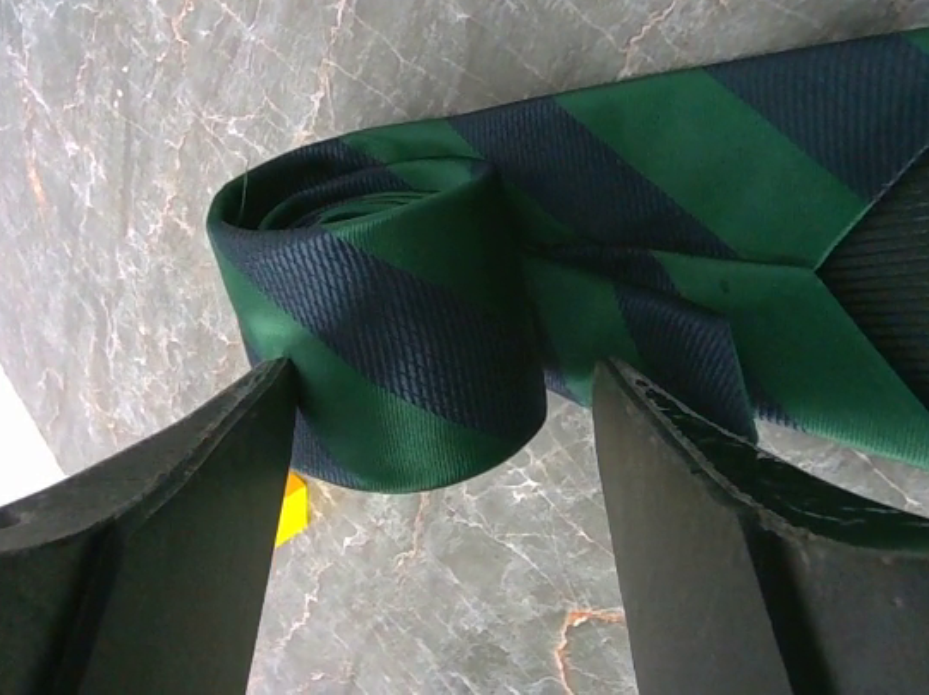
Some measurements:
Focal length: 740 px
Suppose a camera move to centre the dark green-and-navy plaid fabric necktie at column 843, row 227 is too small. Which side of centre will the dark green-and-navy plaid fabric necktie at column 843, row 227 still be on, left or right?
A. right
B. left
A
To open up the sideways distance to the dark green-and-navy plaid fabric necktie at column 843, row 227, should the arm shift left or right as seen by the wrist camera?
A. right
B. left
B
